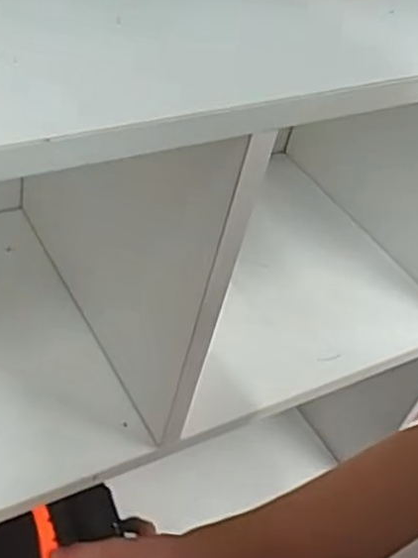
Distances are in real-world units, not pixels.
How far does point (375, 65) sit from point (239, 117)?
221mm

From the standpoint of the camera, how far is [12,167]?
0.949 ft

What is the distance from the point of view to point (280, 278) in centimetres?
71.2

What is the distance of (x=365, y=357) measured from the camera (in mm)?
681

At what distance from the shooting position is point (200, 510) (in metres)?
0.921

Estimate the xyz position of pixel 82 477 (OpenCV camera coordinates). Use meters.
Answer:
(-0.097, 0.152, 0.540)

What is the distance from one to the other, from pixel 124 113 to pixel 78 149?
22.6 centimetres

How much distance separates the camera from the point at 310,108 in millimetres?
366

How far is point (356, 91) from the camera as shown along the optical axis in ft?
1.228

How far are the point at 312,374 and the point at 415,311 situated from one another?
145mm

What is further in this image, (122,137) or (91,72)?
(91,72)

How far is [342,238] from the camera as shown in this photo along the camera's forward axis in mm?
753

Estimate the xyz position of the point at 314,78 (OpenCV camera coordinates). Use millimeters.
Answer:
(76, -146, 521)

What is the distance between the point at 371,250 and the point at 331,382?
170 mm

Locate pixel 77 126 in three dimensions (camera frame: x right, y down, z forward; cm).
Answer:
(-10.2, -11.9, 53.8)

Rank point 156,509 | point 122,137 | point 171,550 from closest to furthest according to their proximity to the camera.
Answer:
point 122,137 < point 171,550 < point 156,509

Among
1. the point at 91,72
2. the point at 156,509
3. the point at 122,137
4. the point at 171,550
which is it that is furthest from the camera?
the point at 156,509

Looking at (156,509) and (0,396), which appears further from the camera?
(156,509)

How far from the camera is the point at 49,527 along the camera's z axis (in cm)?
60.6

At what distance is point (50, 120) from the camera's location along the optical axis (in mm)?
532

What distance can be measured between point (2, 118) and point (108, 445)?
0.267m

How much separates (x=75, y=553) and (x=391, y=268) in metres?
0.417

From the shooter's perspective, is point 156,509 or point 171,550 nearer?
point 171,550
